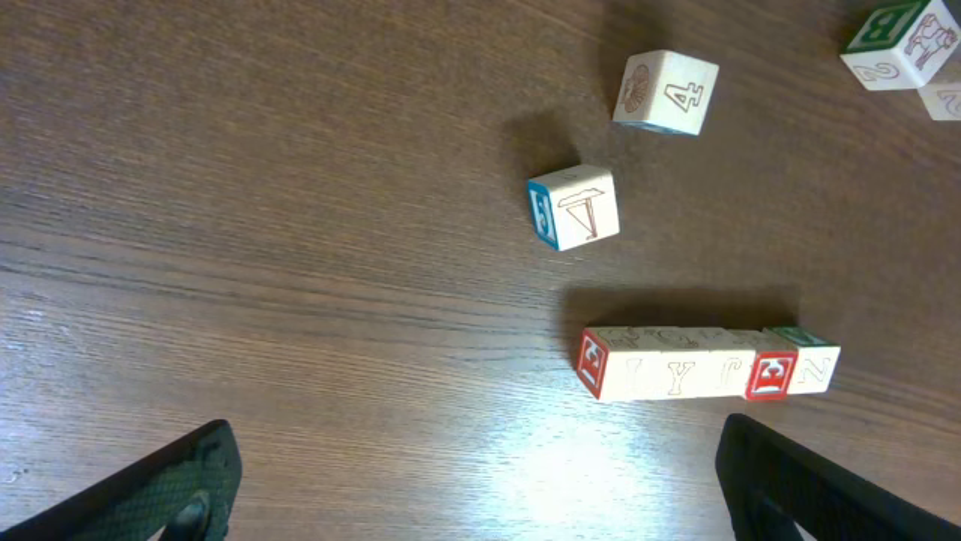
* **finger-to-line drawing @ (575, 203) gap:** 6 in
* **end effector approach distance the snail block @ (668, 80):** 6 in
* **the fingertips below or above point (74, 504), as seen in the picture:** above
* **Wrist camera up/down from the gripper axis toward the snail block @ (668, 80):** up
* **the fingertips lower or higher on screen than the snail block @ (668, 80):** lower
